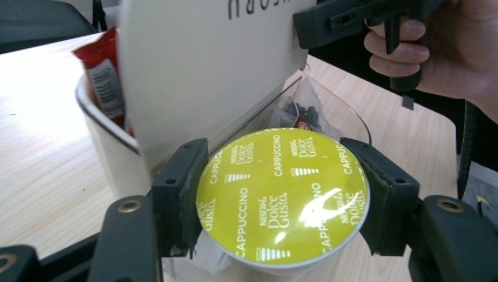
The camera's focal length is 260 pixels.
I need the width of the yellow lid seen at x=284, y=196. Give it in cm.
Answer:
around 5.0 cm
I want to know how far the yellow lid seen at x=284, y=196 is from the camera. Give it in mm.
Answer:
around 74 mm
